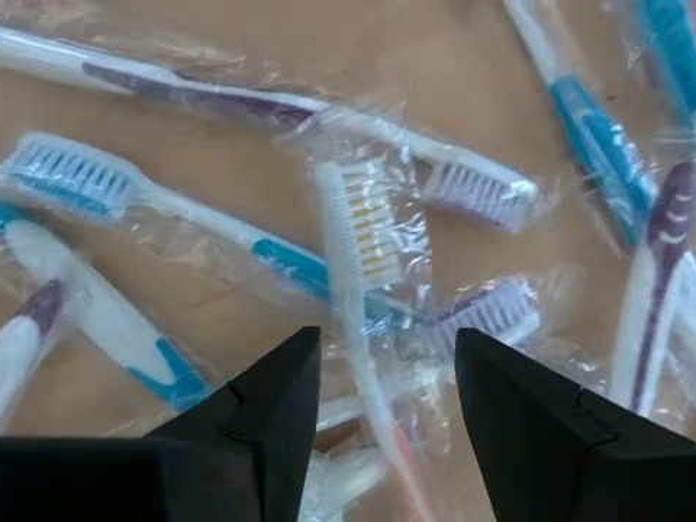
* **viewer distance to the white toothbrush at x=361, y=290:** 11 centimeters.
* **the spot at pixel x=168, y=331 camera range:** 13 centimeters.
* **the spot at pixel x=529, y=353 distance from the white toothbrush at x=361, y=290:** 7 centimeters.
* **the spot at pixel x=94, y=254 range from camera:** 13 centimeters.
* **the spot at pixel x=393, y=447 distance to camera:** 12 centimeters.
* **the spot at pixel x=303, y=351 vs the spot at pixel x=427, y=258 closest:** The spot at pixel x=303, y=351.
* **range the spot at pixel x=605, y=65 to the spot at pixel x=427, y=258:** 8 centimeters.
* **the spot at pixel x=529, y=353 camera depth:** 15 centimeters.
